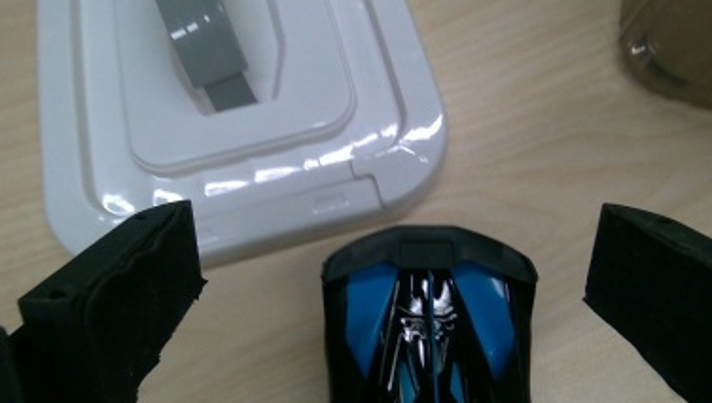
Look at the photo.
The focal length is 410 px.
depth of the spot at pixel (303,78)
183 mm
Guess how far the spot at pixel (483,299) is from the lens.
123 mm
Give the pixel coordinates of a grey handle.
(201,40)
